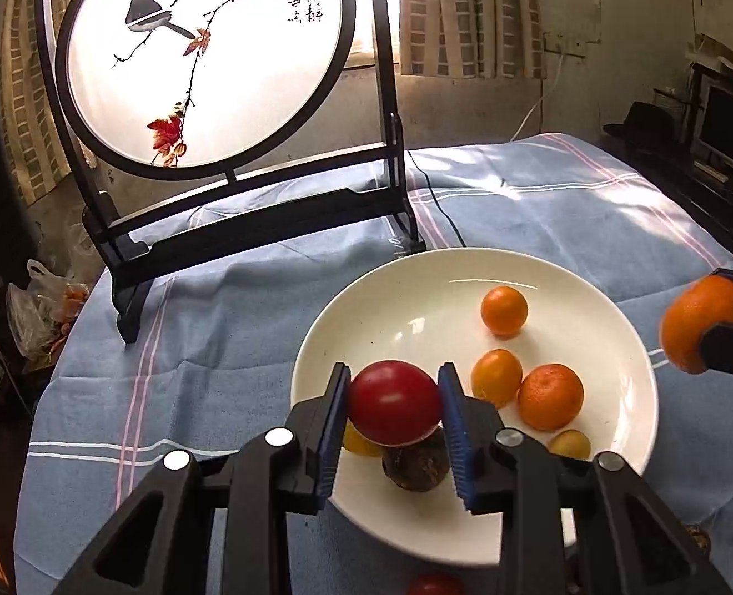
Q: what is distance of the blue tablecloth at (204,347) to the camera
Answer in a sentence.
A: The blue tablecloth at (204,347) has a depth from the camera of 284 mm.
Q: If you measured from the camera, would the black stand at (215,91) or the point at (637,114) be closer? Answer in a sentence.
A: Of the black stand at (215,91) and the point at (637,114), the one in front from the camera's view is the black stand at (215,91).
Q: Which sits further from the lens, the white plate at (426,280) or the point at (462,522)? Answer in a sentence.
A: Of the point at (462,522) and the white plate at (426,280), the more remote from the camera is the white plate at (426,280).
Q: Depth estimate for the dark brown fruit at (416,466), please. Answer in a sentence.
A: From the viewpoint of this photo, the dark brown fruit at (416,466) is 168 mm away.
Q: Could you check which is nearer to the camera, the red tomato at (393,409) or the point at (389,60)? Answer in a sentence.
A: For the red tomato at (393,409) versus the point at (389,60), closer to the camera is the red tomato at (393,409).
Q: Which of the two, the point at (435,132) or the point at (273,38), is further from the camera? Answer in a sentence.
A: From the camera's viewpoint, the farther of the point at (435,132) and the point at (273,38) is the point at (435,132).
